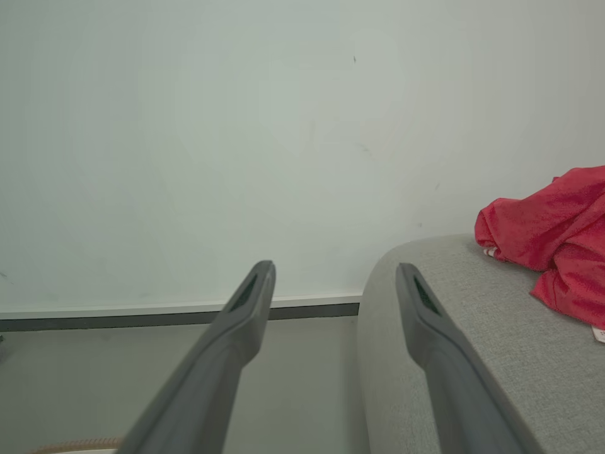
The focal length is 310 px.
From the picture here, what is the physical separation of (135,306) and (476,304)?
32.04 inches

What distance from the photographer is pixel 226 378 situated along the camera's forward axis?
7.3 cm

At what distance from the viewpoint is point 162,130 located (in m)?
0.64

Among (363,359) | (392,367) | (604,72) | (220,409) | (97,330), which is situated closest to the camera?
(220,409)

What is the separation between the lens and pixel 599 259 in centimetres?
22.5

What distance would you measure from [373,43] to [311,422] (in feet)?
2.30

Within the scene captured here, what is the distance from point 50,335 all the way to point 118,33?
76.6 centimetres

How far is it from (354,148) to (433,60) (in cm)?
21.0

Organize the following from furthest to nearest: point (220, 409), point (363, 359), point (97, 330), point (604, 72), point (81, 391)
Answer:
1. point (97, 330)
2. point (81, 391)
3. point (604, 72)
4. point (363, 359)
5. point (220, 409)

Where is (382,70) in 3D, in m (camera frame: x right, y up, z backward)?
(0.146, 0.285, -0.571)

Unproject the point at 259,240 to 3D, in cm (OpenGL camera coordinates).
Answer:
(-10.0, -3.2, -72.9)

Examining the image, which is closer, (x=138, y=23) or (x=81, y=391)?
(x=138, y=23)

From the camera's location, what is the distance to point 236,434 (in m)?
0.53

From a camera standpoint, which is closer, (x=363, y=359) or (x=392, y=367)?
(x=392, y=367)

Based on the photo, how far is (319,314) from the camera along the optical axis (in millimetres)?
804

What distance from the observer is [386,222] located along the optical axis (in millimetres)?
692

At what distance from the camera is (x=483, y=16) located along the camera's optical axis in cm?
52.0

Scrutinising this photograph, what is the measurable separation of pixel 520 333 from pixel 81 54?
791 mm

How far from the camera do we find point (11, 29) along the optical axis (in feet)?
1.93

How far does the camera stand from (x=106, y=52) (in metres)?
0.59

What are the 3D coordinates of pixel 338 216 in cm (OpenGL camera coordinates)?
(7.8, 2.3, -69.3)

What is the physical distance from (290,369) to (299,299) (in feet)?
0.58
